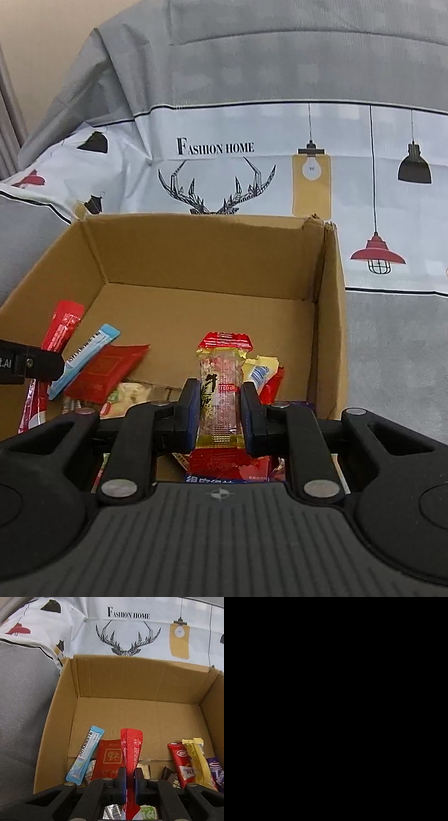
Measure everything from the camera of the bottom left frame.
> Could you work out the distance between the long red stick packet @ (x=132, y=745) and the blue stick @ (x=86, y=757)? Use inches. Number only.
5.3
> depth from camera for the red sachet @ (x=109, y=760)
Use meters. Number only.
0.264
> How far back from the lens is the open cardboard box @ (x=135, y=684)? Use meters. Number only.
0.339
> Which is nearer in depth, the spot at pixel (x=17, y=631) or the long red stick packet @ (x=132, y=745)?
long red stick packet @ (x=132, y=745)
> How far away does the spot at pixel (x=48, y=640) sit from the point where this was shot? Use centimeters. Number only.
31.9
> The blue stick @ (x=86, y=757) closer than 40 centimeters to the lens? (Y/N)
Y
